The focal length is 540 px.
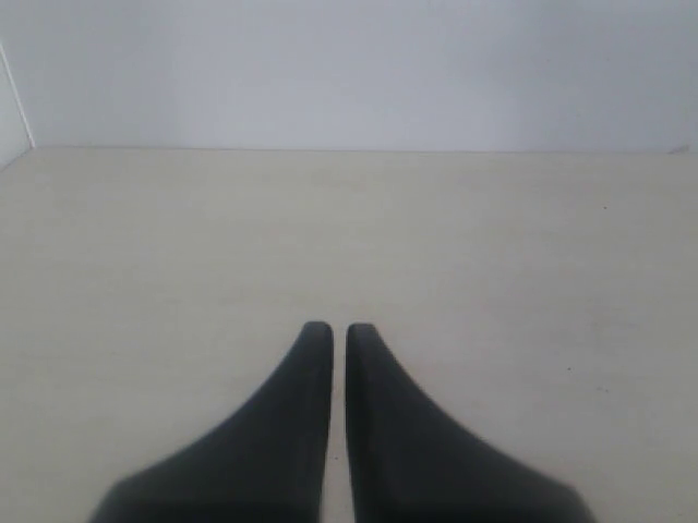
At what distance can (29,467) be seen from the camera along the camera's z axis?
29.4cm

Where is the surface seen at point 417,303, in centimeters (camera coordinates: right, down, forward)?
(5.2, 4.9, 40.1)

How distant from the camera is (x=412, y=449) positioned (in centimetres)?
6.5

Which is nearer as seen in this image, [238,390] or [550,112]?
[238,390]

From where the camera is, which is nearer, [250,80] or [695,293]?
[695,293]

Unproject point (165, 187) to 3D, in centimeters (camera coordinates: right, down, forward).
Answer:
(-18.8, -5.1, 55.7)

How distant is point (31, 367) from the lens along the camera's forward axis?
35.5 centimetres

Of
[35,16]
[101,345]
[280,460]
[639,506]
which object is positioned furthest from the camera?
[35,16]

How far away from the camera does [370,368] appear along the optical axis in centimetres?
9.1

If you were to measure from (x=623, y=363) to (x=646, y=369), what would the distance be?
0.013m

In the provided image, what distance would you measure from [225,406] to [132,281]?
0.156 meters

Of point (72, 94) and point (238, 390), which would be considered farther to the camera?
point (72, 94)

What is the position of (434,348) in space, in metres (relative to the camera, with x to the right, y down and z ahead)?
(0.059, 0.075, 0.362)

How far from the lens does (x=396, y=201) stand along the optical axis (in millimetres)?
532

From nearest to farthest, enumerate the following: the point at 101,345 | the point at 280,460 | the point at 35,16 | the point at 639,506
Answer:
the point at 280,460, the point at 639,506, the point at 101,345, the point at 35,16

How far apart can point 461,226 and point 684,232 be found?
0.635 ft

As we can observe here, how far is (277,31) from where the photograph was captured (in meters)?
0.549

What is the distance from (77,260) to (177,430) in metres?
0.211

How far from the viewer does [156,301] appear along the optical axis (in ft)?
1.334

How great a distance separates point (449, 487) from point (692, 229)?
526 millimetres

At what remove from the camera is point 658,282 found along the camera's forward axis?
420mm

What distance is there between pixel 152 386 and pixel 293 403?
0.292 metres

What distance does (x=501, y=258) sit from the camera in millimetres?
448
